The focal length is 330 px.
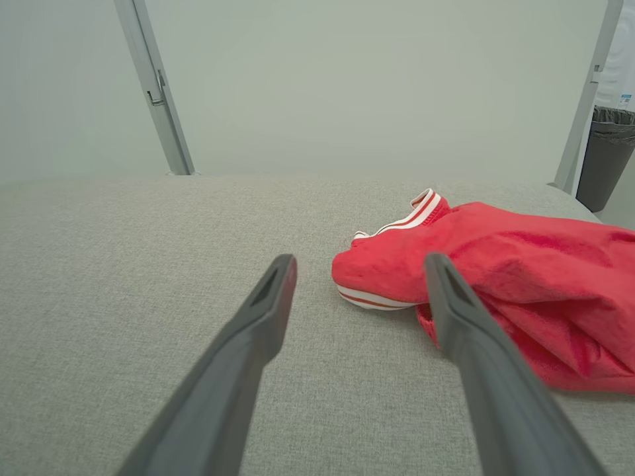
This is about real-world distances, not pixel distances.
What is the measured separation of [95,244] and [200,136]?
535 mm

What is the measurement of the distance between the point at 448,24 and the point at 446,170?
0.29m

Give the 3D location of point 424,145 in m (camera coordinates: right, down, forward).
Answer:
(0.239, -0.206, 0.711)

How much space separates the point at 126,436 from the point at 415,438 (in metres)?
0.19

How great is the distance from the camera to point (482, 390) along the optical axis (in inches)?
2.55

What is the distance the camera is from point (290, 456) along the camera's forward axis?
0.655 feet

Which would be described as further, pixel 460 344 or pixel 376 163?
pixel 376 163

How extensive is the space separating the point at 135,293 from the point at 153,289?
0.054 ft

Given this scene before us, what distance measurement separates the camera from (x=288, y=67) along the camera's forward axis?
69.3cm

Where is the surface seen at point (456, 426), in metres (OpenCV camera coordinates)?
(0.086, 0.117, 0.194)

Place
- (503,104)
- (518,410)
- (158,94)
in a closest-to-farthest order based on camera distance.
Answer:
(518,410) → (503,104) → (158,94)

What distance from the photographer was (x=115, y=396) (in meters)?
0.24

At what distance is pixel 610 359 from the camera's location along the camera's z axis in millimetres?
162

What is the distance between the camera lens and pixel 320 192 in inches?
17.58

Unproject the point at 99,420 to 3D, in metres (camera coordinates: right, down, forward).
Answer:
(-0.148, 0.124, 0.232)

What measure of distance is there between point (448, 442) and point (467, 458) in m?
0.01

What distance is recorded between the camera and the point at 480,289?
7.95 inches

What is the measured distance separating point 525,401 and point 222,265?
11.68 inches

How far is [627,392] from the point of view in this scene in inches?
6.98

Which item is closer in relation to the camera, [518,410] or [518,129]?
[518,410]

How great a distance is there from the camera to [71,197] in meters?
0.51

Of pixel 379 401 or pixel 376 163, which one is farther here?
pixel 376 163

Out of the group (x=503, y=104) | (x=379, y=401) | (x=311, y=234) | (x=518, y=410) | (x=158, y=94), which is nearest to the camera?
(x=518, y=410)
